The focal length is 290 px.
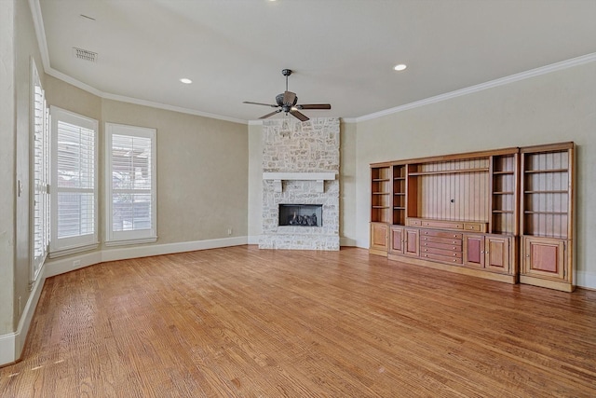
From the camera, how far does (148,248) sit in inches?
242

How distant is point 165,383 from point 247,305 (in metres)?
1.47

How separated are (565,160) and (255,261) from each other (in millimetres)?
5312

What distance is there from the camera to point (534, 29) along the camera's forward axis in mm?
3340

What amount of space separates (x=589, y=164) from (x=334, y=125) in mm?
4678

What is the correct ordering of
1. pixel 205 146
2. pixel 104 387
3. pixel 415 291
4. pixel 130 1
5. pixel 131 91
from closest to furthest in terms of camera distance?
pixel 104 387
pixel 130 1
pixel 415 291
pixel 131 91
pixel 205 146

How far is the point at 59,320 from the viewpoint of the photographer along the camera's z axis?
3055 millimetres

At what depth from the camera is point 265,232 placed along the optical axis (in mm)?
7301

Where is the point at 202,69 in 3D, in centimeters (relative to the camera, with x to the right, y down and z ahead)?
(-150, -203, 450)

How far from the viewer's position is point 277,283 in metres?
4.29

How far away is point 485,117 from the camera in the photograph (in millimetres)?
5043

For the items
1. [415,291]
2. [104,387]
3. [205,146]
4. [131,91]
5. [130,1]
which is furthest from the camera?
[205,146]

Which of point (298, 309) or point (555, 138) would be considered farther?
point (555, 138)

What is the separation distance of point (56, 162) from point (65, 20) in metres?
2.34

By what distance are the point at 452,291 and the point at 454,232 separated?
141 centimetres

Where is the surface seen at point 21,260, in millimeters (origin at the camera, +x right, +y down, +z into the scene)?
(-2524, 562, 2625)

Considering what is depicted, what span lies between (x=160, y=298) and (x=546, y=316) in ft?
14.8

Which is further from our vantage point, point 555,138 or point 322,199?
point 322,199

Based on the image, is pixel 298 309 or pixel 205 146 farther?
pixel 205 146

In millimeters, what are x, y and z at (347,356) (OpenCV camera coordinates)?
(409, 1293, 2359)

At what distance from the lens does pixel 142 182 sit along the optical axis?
19.7ft

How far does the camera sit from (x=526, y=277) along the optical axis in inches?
170

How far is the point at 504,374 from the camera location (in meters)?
2.13
